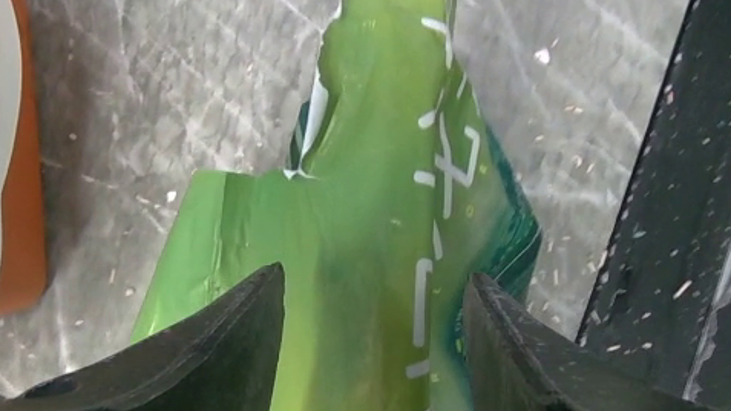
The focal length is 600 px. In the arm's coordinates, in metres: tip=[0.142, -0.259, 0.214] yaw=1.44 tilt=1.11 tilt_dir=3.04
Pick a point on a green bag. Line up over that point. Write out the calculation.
Green bag: pixel (394, 200)
Going straight down, the gripper lands at: (375, 283)
Gap right in the image: about 0.004 m
Gap up in the image: about 0.022 m
Image right, in the arm's axes = (cos(yaw), sin(yaw)) = (cos(1.44), sin(1.44)) = (0.130, 0.991)
Image up, in the arm's axes = (-sin(yaw), cos(yaw)) = (-0.991, 0.130)
Move = gap right * image right + gap up * image up = 0.004 * (0.130, 0.991) + 0.022 * (-0.991, 0.130) = (-0.021, 0.007) m
Goal = tip + move = (0.142, -0.259) + (-0.021, 0.007) = (0.121, -0.252) m
Distance to move = sqrt((-0.021)^2 + 0.007^2) = 0.022 m
Lined up before moving (within 0.02 m)? 0.022 >= 0.02, so no
